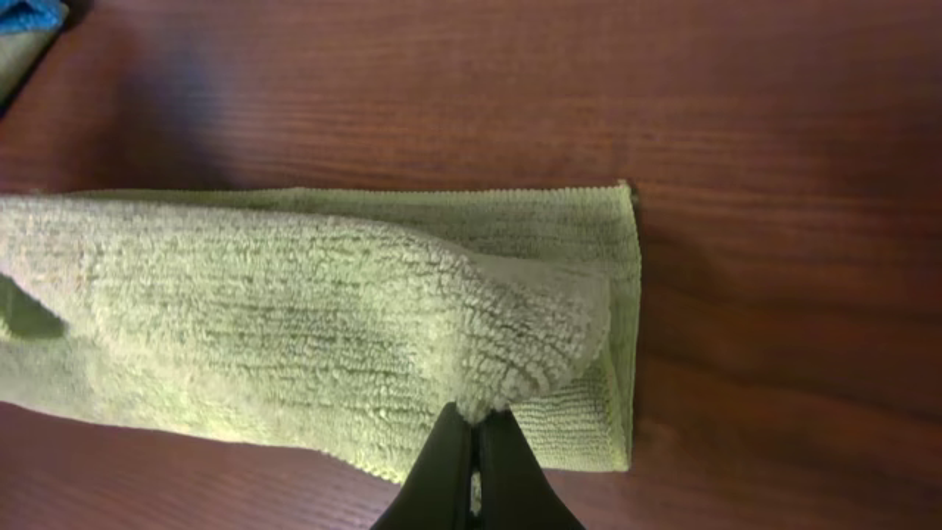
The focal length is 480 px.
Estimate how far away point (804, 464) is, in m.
0.139
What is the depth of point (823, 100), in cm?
16.9
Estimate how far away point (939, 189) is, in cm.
15.0
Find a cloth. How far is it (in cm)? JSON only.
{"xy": [256, 317], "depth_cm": 17.1}
